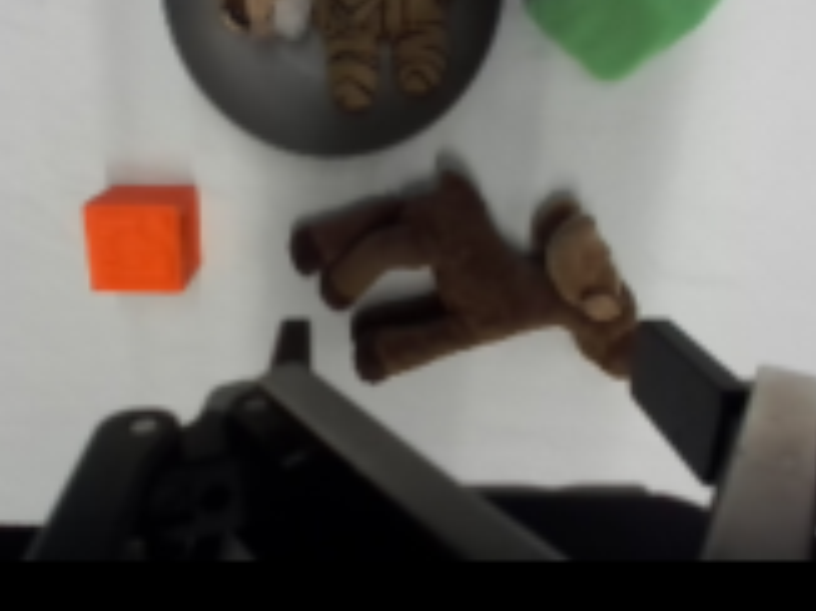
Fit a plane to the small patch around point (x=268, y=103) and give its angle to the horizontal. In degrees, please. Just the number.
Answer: 57
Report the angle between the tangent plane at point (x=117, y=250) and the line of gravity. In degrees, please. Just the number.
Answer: 88
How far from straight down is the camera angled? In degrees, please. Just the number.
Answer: 23
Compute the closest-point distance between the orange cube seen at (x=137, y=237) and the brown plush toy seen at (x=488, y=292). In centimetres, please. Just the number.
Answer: 6
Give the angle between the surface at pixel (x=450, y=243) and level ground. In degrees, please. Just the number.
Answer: 15
